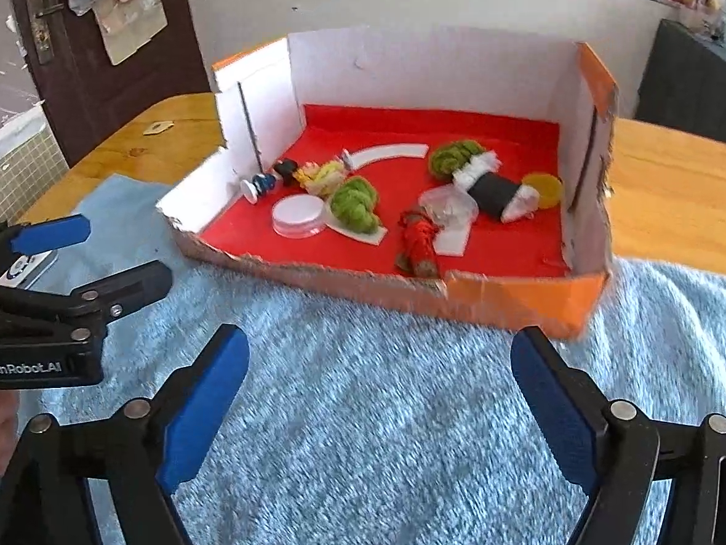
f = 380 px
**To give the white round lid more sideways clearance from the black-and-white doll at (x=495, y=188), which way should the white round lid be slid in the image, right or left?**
left

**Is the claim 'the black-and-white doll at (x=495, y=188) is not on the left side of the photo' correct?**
yes

